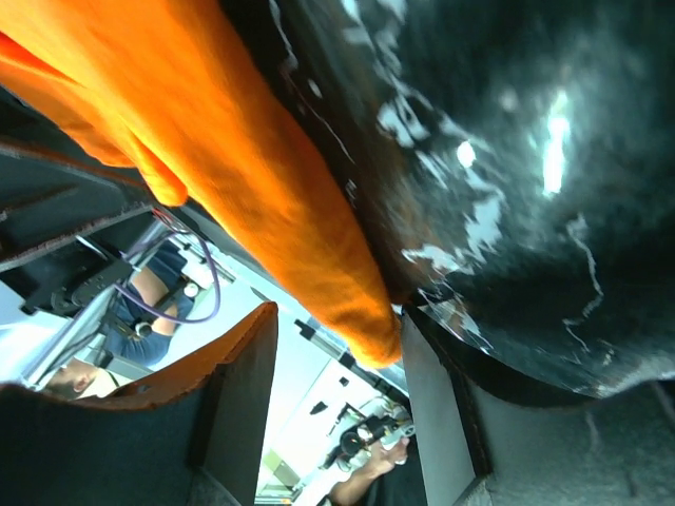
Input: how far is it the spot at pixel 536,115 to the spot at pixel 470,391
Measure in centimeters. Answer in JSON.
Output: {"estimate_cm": 4.8}
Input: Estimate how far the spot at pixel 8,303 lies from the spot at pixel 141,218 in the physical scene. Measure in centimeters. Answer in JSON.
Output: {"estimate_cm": 13.7}
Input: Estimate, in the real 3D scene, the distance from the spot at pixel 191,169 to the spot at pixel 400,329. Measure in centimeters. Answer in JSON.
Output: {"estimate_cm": 8.9}
